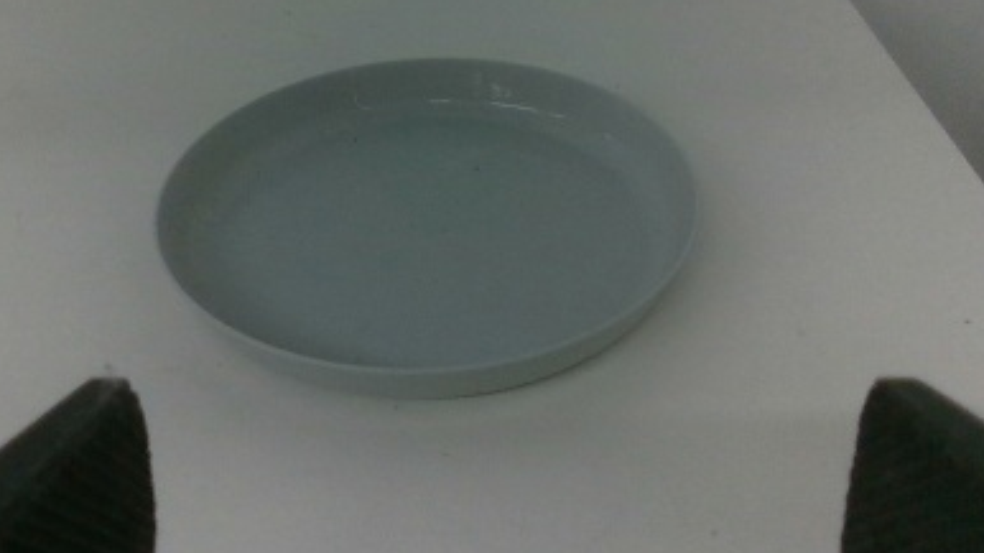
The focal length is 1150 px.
- the grey bowl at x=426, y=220 L/R of the gripper: left
- forward reach from fingertips to the grey bowl (centimeters): 27.4
